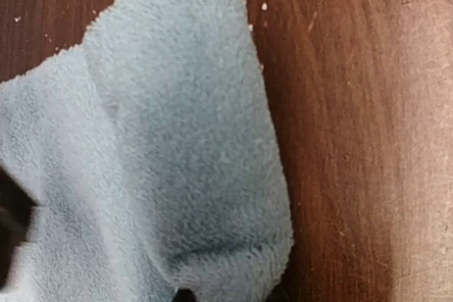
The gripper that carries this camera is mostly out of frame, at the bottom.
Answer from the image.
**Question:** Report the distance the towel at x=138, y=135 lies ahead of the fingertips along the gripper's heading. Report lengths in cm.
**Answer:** 2.7

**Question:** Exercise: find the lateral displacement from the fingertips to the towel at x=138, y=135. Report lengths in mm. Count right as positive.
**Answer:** -29

